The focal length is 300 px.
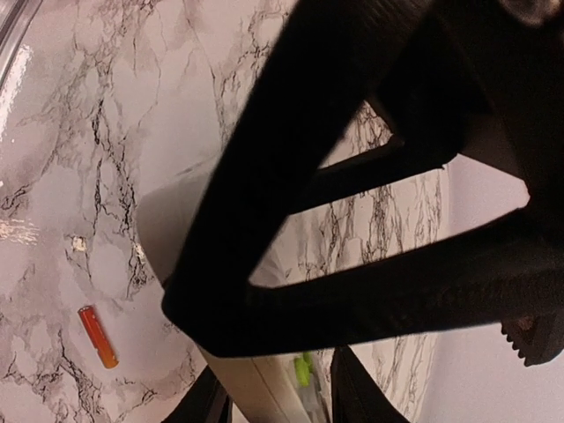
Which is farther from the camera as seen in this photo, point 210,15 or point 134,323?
point 210,15

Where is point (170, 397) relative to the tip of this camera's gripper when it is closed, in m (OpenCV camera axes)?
(-0.081, 0.091, 0.096)

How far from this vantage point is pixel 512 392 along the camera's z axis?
1.335 ft

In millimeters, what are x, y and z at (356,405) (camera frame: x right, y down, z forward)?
(21, 50, 65)

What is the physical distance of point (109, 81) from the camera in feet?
0.564

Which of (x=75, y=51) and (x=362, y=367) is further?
(x=75, y=51)

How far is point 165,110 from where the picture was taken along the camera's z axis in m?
0.199

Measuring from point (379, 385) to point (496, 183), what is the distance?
47.5 centimetres

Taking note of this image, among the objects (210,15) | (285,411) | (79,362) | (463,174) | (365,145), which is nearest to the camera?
(285,411)

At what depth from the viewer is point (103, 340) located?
0.160 metres

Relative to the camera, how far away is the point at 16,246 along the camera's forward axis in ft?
0.436

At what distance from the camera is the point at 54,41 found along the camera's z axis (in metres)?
0.143

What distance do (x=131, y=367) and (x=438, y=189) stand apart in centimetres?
56.8

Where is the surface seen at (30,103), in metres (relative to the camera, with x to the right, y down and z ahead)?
(-0.151, -0.065, 0.138)

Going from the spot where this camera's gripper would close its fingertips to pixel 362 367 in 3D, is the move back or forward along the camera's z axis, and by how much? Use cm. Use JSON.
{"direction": "back", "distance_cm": 1.7}

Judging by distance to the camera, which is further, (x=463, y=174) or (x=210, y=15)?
(x=463, y=174)

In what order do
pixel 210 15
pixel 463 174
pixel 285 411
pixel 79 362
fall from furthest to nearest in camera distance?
pixel 463 174
pixel 210 15
pixel 79 362
pixel 285 411

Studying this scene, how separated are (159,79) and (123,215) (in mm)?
100

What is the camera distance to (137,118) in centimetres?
18.6

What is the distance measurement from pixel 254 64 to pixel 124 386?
0.280 m

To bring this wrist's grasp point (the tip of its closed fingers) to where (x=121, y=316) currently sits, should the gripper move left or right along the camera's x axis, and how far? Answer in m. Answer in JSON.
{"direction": "left", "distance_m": 0.103}

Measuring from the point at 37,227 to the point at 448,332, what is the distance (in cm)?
70.9

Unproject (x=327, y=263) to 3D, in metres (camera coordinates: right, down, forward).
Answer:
(0.054, 0.055, 0.305)

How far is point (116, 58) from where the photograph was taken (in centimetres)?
17.4

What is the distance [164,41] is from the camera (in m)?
0.197

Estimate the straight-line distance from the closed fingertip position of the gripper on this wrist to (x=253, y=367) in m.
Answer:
0.042

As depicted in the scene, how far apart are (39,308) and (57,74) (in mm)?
148
